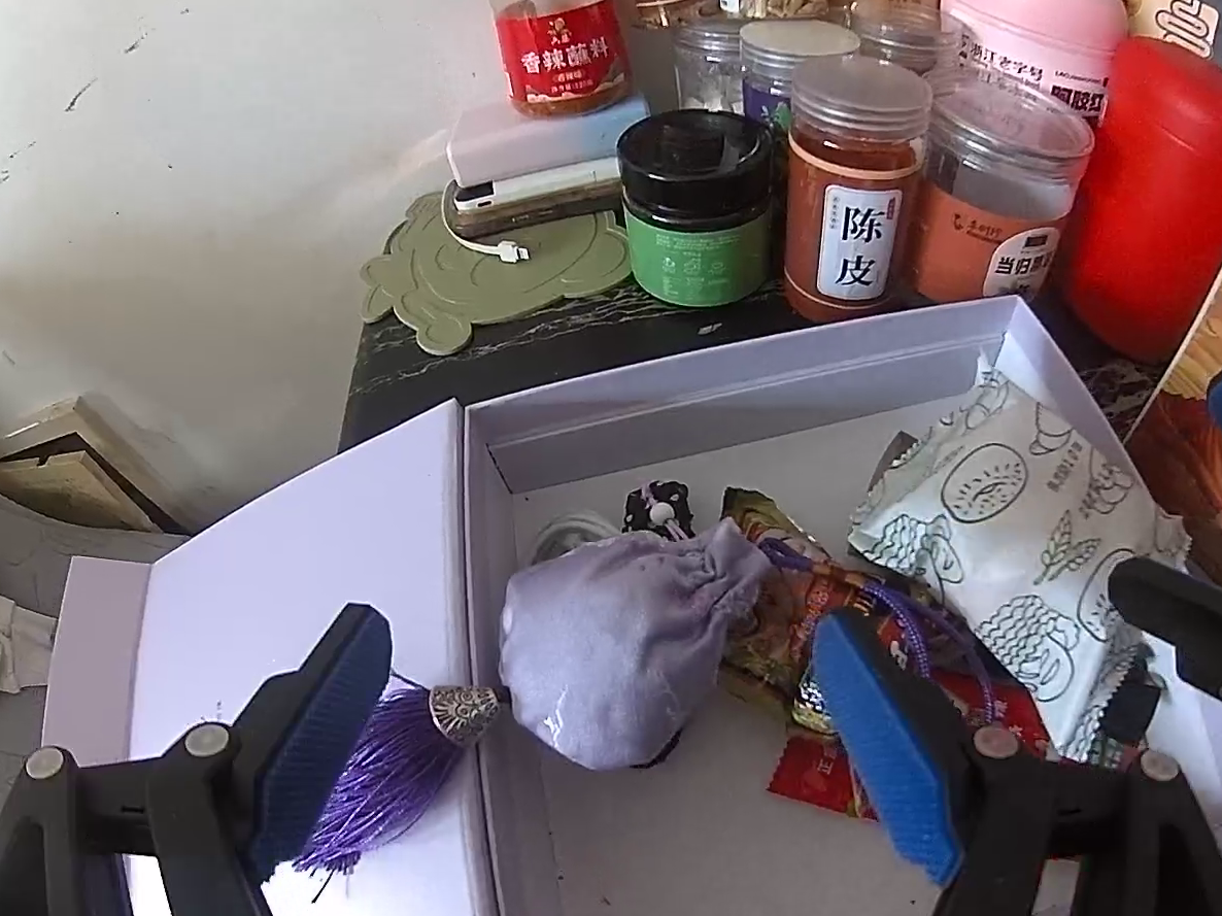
Would moving the orange-filled jar at (x=856, y=113) left or right bring it to the horizontal centre of the image? Answer in JSON. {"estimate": "left"}
I need to know whether the green jar at (x=696, y=173) is narrow enough for fingers that open to 0.1 meters. Is it? Answer in JSON. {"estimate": true}
Hey, how would you shift the orange-filled jar at (x=856, y=113) so it ends up where the green jar at (x=696, y=173) is? Use the camera's left/right, up/down and forward/back. Report lengths in m. Use signs: + is left and up and forward. Answer in JSON. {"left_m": 0.057, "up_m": -0.011, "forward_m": 0.047}
